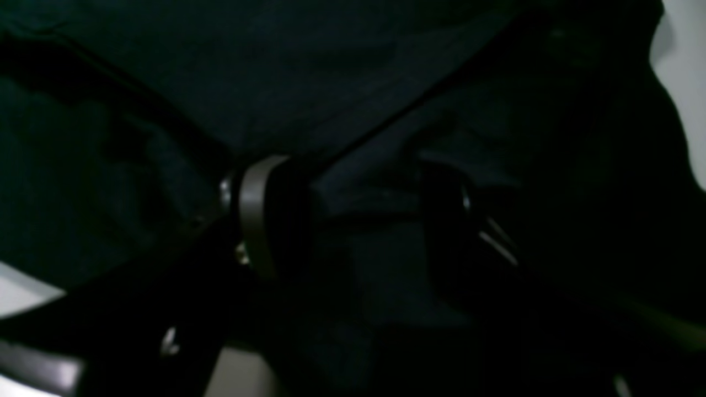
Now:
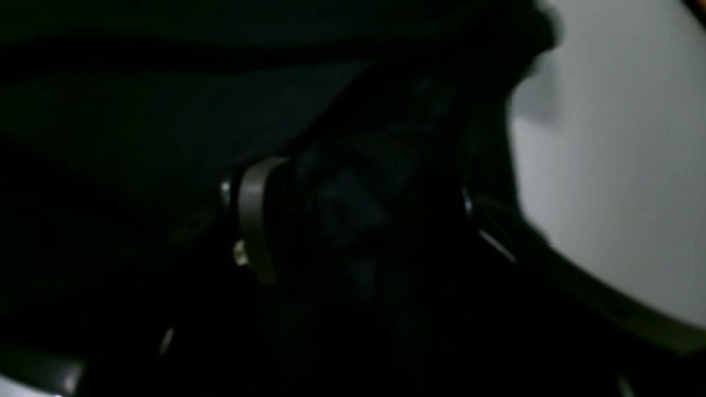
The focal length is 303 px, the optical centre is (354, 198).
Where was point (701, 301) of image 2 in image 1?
out of view
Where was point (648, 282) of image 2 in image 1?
out of view
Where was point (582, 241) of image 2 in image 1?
out of view
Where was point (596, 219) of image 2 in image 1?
out of view
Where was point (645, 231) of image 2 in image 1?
out of view
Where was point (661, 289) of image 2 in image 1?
out of view
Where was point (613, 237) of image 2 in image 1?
out of view
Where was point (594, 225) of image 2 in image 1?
out of view
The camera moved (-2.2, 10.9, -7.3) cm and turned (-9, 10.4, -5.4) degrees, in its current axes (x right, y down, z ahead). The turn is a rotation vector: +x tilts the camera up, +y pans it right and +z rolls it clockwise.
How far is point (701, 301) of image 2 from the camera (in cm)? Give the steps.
Match in image 1: out of view, so can't triangulate
Estimated depth ≈ 19.0 cm
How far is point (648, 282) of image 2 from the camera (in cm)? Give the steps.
Match in image 1: out of view, so can't triangulate
Estimated depth ≈ 18.7 cm
